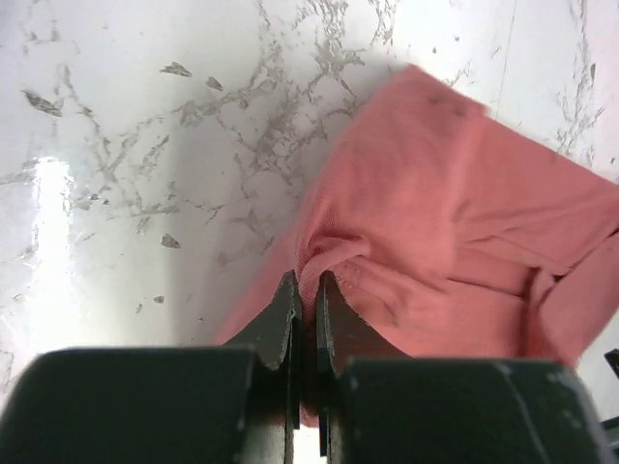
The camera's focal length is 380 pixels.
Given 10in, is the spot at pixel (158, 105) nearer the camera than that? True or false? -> true
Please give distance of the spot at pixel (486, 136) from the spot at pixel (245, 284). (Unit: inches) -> Estimated: 8.3in.
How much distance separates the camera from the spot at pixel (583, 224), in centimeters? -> 37.3cm or so.
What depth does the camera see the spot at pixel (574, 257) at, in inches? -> Its depth is about 14.9in.
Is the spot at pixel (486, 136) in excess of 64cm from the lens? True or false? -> false
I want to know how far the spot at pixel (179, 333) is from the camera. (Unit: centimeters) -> Around 22.3cm.
